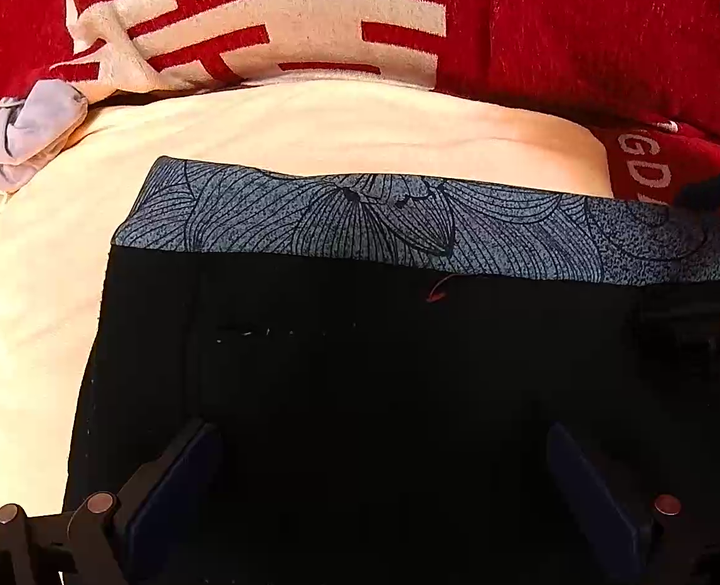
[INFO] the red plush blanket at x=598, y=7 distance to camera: 0.151 meters
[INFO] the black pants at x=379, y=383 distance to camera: 0.117 meters
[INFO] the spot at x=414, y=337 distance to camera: 0.123 meters
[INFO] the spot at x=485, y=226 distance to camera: 0.142 meters
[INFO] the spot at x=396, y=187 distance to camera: 0.152 meters
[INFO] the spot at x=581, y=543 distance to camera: 0.089 meters
